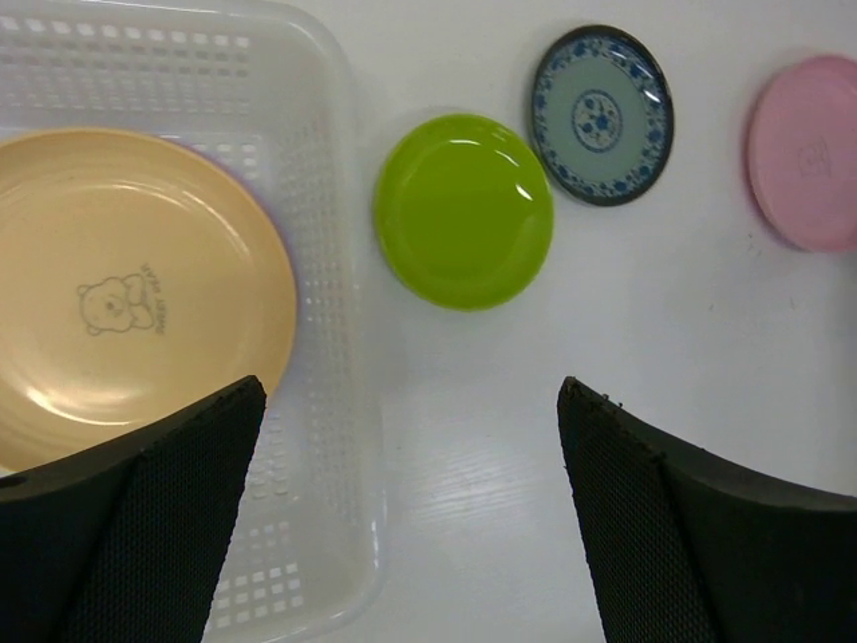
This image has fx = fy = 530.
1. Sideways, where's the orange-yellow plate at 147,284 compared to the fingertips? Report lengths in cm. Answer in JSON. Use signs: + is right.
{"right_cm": -16.3}
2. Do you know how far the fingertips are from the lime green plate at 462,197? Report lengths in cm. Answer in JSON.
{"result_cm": 29.6}
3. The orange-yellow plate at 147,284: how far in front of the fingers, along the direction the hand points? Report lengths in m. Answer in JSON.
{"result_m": 0.134}
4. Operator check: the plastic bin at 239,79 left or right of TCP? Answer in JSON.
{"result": "left"}
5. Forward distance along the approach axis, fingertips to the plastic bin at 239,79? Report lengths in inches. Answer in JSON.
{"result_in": 8.7}
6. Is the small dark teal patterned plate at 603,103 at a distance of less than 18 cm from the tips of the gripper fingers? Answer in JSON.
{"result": false}
